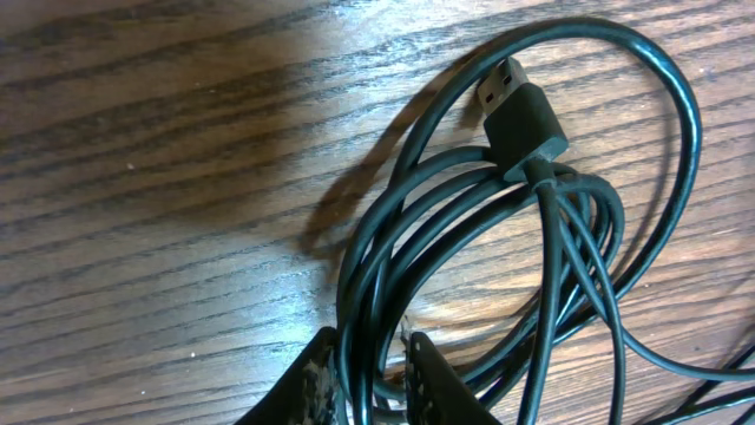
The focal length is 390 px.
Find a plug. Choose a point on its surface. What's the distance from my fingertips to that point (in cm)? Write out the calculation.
Where the fingertips would meet: at (374, 349), depth: about 9.5 cm
Plug: at (523, 128), depth: about 8.8 cm
Ahead = object depth - fingertip depth = 8.8 - 9.5 = -0.7 cm
Right of the fingertips: about 3.4 cm
Down from the fingertips: about -5.3 cm
Distance = sqrt(ahead^2 + right^2 + down^2) = sqrt((-0.7)^2 + 3.4^2 + (-5.3)^2) = 6.3 cm
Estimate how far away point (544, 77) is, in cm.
10.6
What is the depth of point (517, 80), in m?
0.09
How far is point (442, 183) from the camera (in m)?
0.10
